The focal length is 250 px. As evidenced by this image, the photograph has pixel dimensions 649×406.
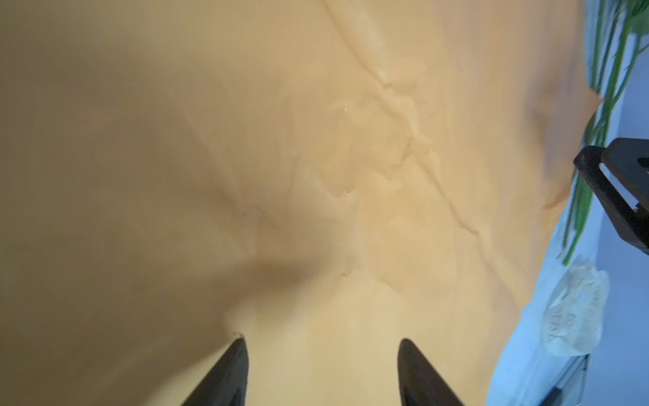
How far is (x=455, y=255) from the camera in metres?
0.186

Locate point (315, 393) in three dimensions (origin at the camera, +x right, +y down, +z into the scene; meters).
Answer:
(-0.005, 0.091, 0.128)

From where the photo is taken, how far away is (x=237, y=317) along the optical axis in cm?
10.1

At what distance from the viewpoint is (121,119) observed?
0.075 m

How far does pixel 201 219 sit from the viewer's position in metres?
0.090

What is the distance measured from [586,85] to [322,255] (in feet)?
1.344

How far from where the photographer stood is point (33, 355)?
70mm

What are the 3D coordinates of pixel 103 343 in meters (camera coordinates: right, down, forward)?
(-0.068, 0.041, 0.078)

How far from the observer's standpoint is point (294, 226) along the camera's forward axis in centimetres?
11.0

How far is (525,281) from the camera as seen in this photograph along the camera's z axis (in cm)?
27.3

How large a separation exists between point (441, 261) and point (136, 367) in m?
0.172

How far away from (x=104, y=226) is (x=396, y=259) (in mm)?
132

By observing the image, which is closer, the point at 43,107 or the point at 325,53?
the point at 43,107

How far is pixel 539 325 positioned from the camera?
33.3 centimetres

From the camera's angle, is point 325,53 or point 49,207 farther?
point 325,53

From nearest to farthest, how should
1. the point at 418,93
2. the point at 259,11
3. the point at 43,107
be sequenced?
the point at 43,107 → the point at 259,11 → the point at 418,93

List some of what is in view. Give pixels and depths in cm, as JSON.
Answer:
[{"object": "orange wrapping paper", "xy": [204, 142], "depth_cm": 8.7}]

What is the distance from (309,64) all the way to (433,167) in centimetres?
9.7
